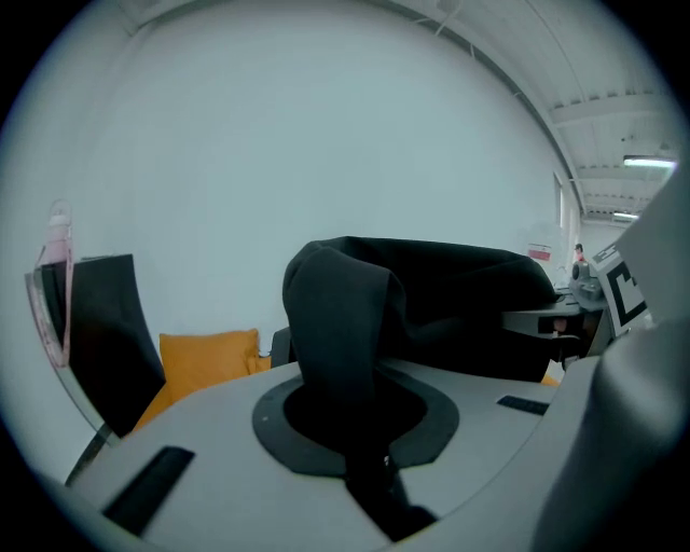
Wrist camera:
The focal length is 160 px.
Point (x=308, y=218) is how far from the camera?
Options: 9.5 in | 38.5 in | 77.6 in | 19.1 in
19.1 in
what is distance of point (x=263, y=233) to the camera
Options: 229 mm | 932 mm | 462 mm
462 mm
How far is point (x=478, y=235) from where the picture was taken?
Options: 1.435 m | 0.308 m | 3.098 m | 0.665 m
0.665 m
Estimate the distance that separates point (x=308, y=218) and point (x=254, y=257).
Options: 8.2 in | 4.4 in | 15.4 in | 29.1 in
8.2 in
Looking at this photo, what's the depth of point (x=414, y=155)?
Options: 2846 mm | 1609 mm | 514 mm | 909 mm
514 mm
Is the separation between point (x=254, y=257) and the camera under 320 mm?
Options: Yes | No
No
